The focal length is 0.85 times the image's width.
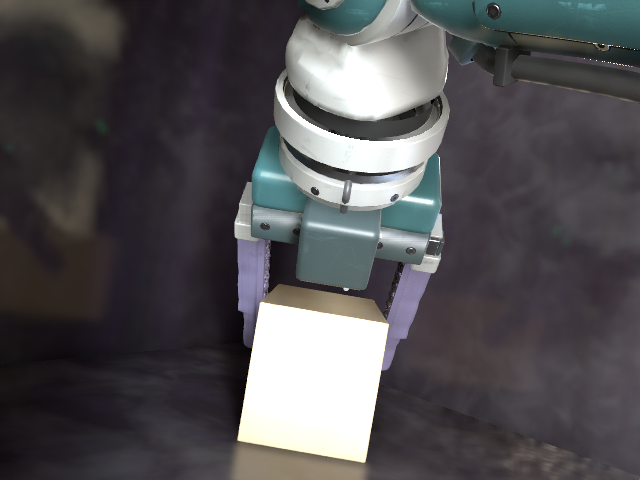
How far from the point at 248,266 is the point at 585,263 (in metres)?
0.23

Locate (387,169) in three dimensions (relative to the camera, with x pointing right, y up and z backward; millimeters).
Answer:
(25, 26, -201)

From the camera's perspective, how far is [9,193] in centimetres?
33.6

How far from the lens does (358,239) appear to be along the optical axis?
21.6 cm

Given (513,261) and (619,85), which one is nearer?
(619,85)

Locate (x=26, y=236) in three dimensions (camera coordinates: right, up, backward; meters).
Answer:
(-0.187, 0.002, -0.347)

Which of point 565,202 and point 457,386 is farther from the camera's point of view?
point 457,386

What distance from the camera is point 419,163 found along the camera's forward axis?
207 millimetres

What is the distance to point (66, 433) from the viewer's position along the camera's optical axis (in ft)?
0.87

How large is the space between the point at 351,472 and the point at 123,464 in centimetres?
10.9

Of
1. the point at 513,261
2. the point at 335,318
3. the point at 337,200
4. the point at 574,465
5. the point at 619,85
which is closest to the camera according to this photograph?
the point at 619,85

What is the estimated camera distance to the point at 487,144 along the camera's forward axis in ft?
1.36

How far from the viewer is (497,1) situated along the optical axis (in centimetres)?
13.2

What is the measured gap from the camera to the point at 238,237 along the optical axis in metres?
0.27

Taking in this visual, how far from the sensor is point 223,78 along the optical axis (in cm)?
45.5

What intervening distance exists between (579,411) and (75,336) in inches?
13.71

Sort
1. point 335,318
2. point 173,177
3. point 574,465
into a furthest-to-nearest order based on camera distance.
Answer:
1. point 173,177
2. point 574,465
3. point 335,318

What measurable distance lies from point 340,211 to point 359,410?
0.12 metres

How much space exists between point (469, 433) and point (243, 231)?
21.5cm

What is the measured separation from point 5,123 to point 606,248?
1.272 ft

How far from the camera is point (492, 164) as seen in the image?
16.15 inches

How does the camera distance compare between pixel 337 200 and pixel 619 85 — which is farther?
pixel 337 200

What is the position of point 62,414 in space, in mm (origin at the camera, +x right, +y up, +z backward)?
(-135, -91, -285)
